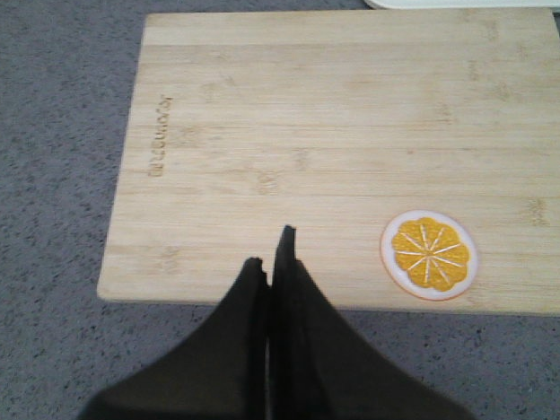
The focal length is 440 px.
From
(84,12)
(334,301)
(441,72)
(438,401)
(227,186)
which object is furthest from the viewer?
(84,12)

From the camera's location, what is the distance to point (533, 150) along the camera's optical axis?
0.30 metres

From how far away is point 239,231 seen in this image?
0.955 ft

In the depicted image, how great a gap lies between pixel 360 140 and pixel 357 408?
270 millimetres

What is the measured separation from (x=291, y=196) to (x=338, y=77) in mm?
106

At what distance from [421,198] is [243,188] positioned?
120 millimetres

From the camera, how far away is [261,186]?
0.30 meters

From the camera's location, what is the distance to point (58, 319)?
0.954 feet

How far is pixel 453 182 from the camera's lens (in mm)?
297

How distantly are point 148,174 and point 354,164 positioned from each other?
14.5 cm

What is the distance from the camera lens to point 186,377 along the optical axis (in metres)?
0.07

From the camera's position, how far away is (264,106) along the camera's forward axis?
32.8cm

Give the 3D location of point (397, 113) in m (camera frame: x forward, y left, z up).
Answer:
(0.320, -0.086, 0.071)

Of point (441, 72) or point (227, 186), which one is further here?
point (441, 72)

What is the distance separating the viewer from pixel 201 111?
329 mm

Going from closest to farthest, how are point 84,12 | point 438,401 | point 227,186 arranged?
point 438,401 → point 227,186 → point 84,12

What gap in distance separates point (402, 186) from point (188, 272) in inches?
5.99

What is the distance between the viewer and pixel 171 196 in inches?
11.91

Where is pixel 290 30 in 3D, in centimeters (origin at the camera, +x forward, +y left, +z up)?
(35.4, -0.8, 14.7)

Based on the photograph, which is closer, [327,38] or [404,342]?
[404,342]

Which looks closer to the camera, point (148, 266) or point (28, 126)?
point (148, 266)

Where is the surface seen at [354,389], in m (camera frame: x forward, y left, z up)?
(0.065, -0.011, -0.026)

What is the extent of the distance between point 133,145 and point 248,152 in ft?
0.28
